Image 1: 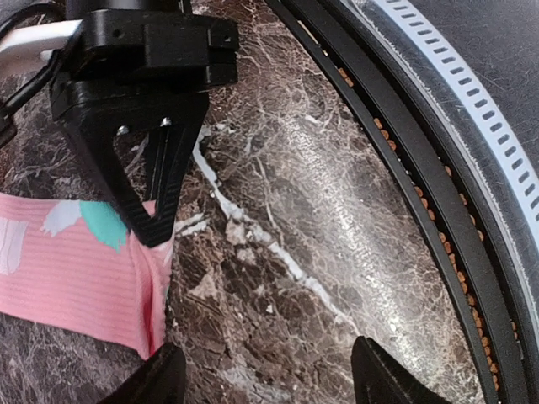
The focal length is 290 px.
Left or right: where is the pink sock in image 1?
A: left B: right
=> A
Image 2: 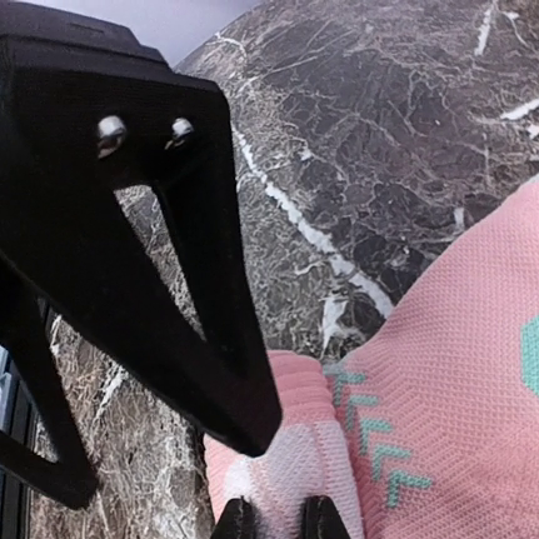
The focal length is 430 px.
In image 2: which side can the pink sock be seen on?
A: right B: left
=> A
